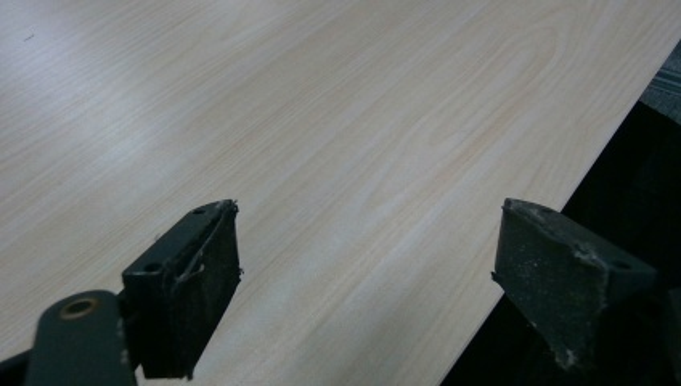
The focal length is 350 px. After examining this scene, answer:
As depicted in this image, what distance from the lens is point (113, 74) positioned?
24.3 cm

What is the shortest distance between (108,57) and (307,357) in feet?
0.865

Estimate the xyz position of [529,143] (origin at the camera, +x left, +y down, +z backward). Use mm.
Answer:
(-92, -24, -170)

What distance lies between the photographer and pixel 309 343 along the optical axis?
12.8 cm

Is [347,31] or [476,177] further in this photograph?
[347,31]

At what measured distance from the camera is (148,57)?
0.251 meters

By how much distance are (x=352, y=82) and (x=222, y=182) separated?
9.6 cm

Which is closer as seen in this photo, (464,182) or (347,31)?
(464,182)

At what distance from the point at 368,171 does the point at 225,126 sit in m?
0.089

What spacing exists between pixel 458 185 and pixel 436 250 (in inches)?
1.38

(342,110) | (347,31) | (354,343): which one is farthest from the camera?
(347,31)

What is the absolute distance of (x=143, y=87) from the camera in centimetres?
23.0

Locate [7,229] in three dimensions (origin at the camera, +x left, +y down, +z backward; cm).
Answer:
(16.8, 1.8, -17.4)

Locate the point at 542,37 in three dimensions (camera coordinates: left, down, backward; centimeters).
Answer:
(-12.4, -9.6, -21.3)

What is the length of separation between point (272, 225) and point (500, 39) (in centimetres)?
18.1

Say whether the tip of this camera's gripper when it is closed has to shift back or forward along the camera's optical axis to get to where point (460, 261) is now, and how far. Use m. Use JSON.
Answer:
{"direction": "forward", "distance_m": 0.027}

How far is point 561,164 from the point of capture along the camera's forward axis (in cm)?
16.2

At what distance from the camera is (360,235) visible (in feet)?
0.492

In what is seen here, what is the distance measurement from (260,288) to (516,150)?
13.5 cm

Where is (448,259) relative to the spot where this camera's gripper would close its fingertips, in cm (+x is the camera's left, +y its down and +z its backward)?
(-3.4, 2.0, -2.8)

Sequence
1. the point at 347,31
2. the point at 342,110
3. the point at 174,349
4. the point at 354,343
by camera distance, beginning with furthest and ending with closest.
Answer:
the point at 347,31, the point at 342,110, the point at 354,343, the point at 174,349

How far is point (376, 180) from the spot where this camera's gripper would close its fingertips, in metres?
0.054

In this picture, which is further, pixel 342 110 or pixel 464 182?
pixel 342 110

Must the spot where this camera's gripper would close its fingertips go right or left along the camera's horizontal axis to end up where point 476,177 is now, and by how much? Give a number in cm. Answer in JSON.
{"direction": "right", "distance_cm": 5.3}

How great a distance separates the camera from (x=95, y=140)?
205mm

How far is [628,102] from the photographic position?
178 mm

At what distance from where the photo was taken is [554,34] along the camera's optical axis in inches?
8.41
